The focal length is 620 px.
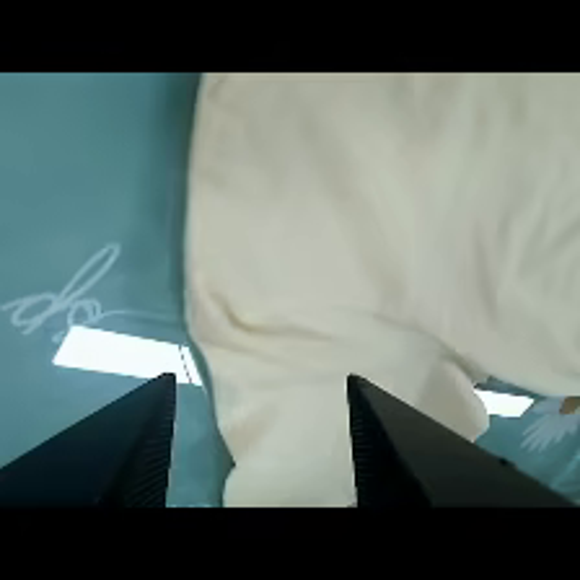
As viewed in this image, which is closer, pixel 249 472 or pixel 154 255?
pixel 154 255

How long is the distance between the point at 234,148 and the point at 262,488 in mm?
205

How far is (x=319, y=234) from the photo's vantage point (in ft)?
0.877

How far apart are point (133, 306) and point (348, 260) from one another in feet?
0.331

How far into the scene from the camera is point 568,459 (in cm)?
58.7

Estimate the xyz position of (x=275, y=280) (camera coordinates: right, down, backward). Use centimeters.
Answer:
(0.2, -0.8, -26.8)

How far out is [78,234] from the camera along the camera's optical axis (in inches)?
8.38

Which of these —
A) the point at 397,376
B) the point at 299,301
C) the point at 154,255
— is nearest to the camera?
the point at 154,255

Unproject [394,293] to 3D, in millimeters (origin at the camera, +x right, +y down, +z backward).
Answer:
(63, -3, -314)

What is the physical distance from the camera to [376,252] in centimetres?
29.1

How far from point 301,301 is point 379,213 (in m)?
0.053

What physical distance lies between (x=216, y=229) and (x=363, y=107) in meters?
0.076

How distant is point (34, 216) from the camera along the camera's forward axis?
7.94 inches

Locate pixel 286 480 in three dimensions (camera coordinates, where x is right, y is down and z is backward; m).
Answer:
(0.009, 0.104, -0.360)

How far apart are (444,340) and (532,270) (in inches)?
2.70

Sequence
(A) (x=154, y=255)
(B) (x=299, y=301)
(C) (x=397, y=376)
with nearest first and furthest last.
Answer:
(A) (x=154, y=255) → (B) (x=299, y=301) → (C) (x=397, y=376)

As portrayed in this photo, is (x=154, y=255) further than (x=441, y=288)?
No

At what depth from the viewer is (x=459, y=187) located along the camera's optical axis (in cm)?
29.8

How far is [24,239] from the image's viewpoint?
204mm

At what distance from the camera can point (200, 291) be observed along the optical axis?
25.1 cm

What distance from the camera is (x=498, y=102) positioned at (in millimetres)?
283

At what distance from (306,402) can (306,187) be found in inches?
4.96
